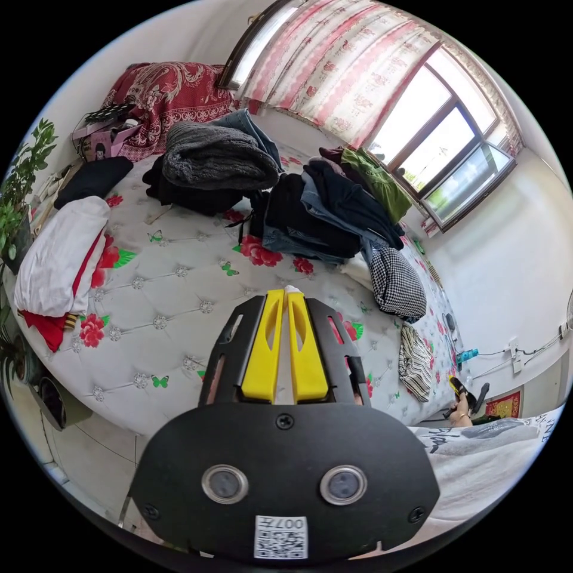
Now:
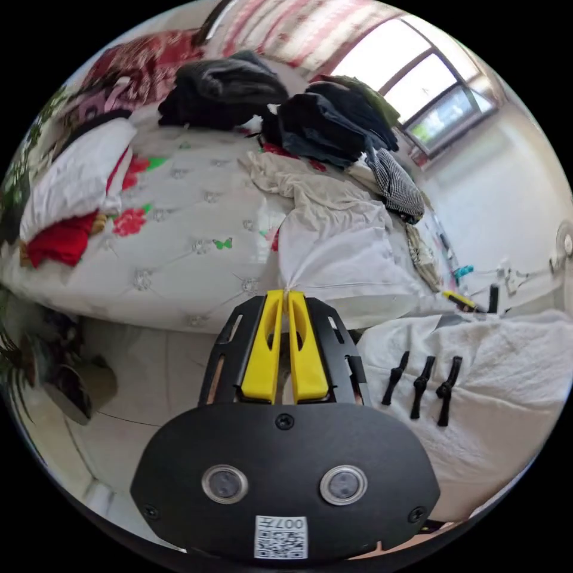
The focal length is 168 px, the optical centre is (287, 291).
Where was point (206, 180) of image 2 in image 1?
[161, 296]
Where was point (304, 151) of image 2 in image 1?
[290, 248]
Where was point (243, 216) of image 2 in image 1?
[186, 351]
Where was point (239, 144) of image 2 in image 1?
[216, 238]
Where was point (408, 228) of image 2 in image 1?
[404, 330]
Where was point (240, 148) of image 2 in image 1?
[216, 244]
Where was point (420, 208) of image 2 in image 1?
[421, 310]
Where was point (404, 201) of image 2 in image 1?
[401, 306]
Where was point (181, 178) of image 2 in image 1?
[140, 289]
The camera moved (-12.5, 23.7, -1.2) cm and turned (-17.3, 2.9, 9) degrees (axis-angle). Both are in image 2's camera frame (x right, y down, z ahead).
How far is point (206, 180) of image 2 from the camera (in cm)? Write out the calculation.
In image 1: (161, 296)
Lens distortion: too large to triangulate
Estimated depth ≈ 33.5 cm
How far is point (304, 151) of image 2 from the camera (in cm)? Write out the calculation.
In image 1: (290, 248)
Lens distortion: too large to triangulate
Estimated depth ≈ 52.8 cm
